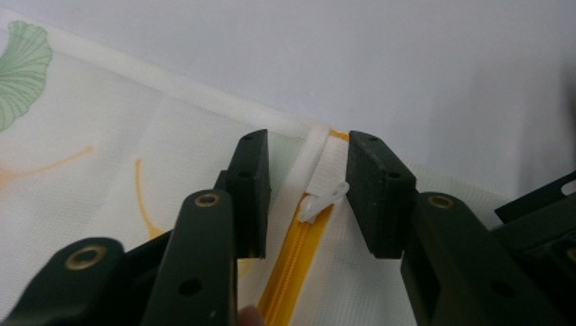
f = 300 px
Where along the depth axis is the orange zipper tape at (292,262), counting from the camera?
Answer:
Roughly 10.4cm.
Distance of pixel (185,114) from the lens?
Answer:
Roughly 12.3cm.
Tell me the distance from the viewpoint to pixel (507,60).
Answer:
14.3cm from the camera.
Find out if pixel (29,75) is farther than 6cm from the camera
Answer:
Yes
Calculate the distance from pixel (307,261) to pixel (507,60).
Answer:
approx 13.7cm
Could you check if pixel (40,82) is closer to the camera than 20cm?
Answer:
Yes
